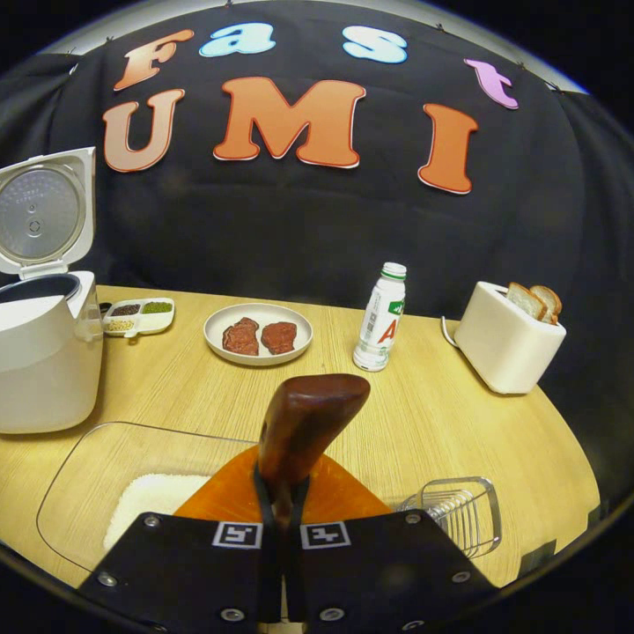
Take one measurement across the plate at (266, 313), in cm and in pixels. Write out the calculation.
Actual size ≈ 20.1 cm
Edges: (204, 334), (312, 334)
Size in the image = 312 - 204 = 108 px
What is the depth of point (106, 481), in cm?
22.2
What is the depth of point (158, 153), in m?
0.59
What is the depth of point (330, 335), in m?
0.56
